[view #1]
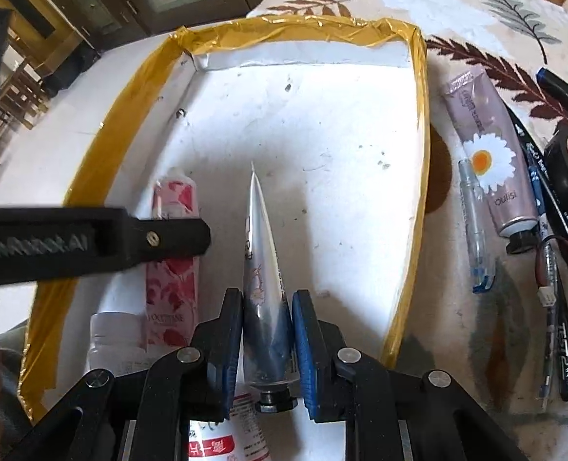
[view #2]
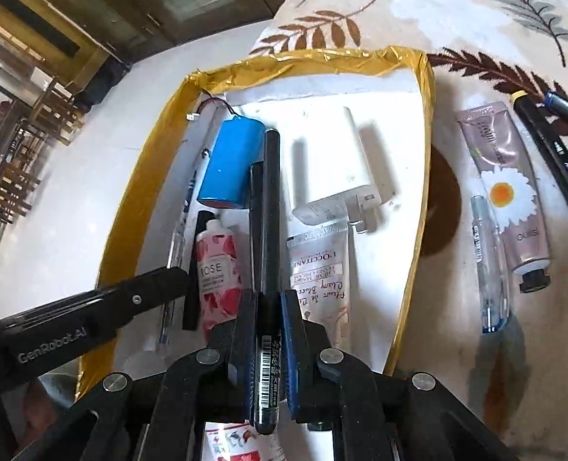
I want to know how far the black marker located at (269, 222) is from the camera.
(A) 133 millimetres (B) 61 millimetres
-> A
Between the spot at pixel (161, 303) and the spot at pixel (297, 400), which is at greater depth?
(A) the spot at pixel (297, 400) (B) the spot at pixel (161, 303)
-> B
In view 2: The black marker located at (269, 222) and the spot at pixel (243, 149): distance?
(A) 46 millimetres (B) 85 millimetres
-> B
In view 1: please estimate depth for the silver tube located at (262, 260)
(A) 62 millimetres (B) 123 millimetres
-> B
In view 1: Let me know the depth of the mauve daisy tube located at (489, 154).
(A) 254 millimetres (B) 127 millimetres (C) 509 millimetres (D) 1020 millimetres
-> B
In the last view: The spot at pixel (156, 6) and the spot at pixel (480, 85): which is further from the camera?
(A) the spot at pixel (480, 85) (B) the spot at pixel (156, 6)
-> B
